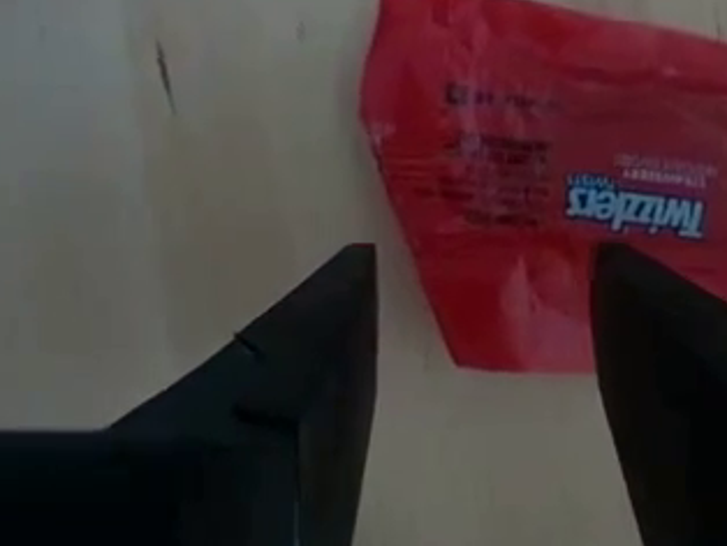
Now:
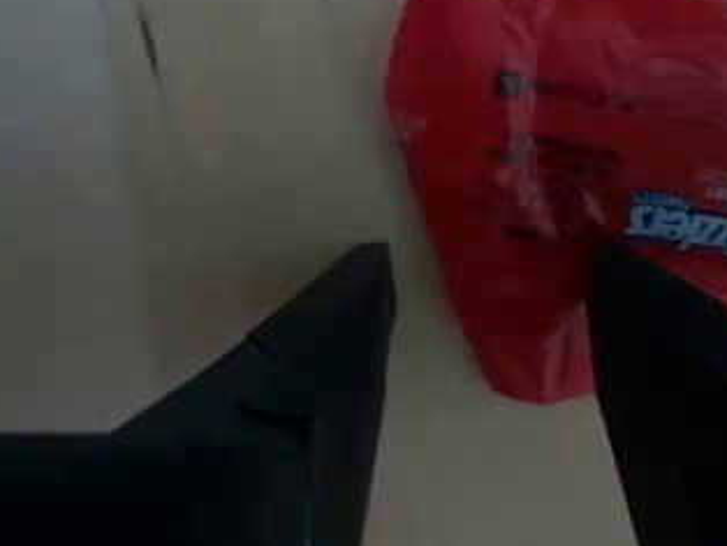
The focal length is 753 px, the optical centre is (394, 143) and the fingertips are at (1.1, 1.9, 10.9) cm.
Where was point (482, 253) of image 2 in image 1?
[445, 235]
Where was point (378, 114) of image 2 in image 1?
[352, 127]
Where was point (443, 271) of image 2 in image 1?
[411, 254]
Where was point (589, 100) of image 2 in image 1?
[522, 104]
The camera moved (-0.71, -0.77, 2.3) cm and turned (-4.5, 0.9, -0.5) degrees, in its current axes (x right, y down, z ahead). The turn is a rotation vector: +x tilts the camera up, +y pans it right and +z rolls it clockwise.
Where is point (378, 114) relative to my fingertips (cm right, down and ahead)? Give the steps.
Same point in image 1: (352, 127)
Lens distortion: small
Without the rotation = (352, 127) rotated by (4.5, -0.9, 0.5) degrees = (340, 67)
Shift in y = 67 - 114 = -47 px
Pixels from centre = 67 - 143 = -76 px
Depth = (focal length × move down - pixels from centre × move ahead) / shift = (753 × (-0.77) - (-76) × 2.3) / (-47) = (-579.81 - (-174.8)) / (-47) = -405.01 / (-47) = 8.6 cm
Right of the camera = (x - centre x) × depth / focal length = (378 - 394) × 8.6 / 753 = -0.2 cm
Down from the camera = (y - centre y) × depth / focal length = (114 - 143) × 8.6 / 753 = -0.3 cm
From the fingertips = (right, down, depth) - fingertips = (-0.2, -0.3, 8.6) - (1.1, 1.9, 10.9) = (-1.3, -2.2, -2.3) cm
Between the fingers? no
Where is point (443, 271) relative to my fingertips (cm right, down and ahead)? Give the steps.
Same point in image 1: (411, 254)
Lens distortion: small
Without the rotation = (411, 254) rotated by (4.5, -0.9, 0.5) degrees = (398, 194)
Shift in y = 194 - 271 = -77 px
Pixels from centre = 194 - 143 = 51 px
Depth = (focal length × move down - pixels from centre × move ahead) / shift = (753 × (-0.77) - 51 × 2.3) / (-77) = (-579.81 - 117.3) / (-77) = -697.11 / (-77) = 9.1 cm
Right of the camera = (x - centre x) × depth / focal length = (443 - 394) × 9.1 / 753 = 0.6 cm
Down from the camera = (y - centre y) × depth / focal length = (271 - 143) × 9.1 / 753 = 1.5 cm
From the fingertips = (right, down, depth) - fingertips = (0.6, 1.5, 9.1) - (1.1, 1.9, 10.9) = (-0.5, -0.4, -1.8) cm
Between the fingers? yes
